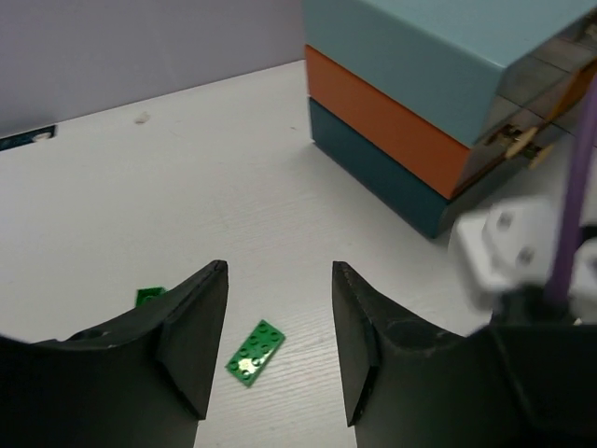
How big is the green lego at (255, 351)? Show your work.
Physical size ≈ 6.3 cm
Endpoints: (236, 377), (274, 327)
Apparent size = √((274 - 236)² + (377 - 327)²) = 63 px
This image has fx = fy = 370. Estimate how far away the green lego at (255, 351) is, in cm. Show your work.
Distance from the camera = focal length · physical size / apparent size = 370 · 6.3 / 63 = 37.0 cm
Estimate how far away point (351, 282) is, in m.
0.12
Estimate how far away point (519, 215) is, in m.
0.16
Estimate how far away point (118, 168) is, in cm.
56.8
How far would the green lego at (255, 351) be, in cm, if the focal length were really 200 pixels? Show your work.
Distance from the camera = focal length · physical size / apparent size = 200 · 6.3 / 63 = 20.0 cm
